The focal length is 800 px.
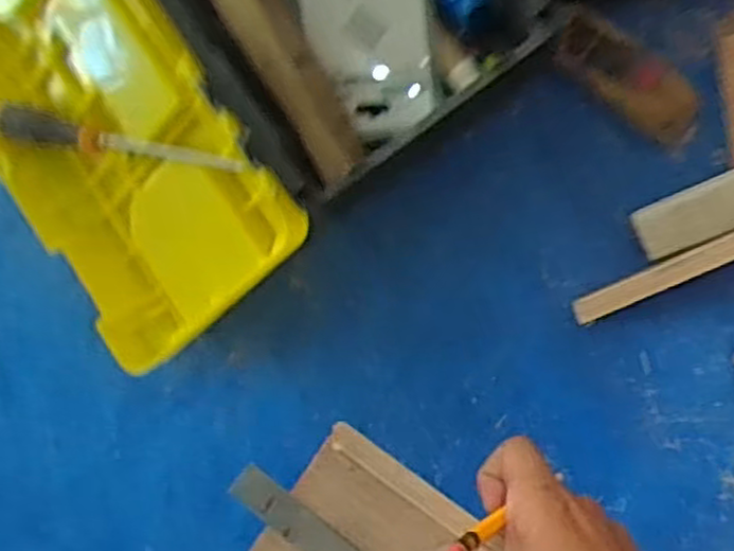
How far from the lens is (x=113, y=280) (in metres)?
0.660

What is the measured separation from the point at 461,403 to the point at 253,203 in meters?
0.226

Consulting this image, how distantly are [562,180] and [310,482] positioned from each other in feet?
1.150

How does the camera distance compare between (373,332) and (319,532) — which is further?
(373,332)

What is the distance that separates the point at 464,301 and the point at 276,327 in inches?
6.13

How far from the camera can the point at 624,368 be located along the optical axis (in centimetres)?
60.9

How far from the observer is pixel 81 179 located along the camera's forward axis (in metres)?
0.671

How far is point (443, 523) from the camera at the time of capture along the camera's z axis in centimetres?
34.8

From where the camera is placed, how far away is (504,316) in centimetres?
63.3

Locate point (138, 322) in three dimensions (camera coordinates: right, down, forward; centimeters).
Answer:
(-18.8, 3.9, 66.1)

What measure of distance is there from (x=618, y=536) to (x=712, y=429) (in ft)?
0.984

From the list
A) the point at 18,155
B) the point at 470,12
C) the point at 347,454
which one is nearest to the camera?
the point at 347,454

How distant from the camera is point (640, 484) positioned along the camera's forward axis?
603 millimetres

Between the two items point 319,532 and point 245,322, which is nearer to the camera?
point 319,532

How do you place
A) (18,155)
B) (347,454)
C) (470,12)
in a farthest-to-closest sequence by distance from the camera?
(18,155), (470,12), (347,454)

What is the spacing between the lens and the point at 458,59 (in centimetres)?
57.4

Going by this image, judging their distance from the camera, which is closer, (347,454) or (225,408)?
(347,454)

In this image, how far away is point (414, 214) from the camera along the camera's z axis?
63.8 centimetres

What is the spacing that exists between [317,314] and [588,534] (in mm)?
365

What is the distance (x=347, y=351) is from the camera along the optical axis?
65.3 centimetres

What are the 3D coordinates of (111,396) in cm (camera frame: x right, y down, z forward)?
(-22.1, 10.5, 69.5)

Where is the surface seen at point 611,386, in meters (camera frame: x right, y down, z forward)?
(0.189, 0.085, 0.611)

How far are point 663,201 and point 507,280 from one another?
0.429 ft
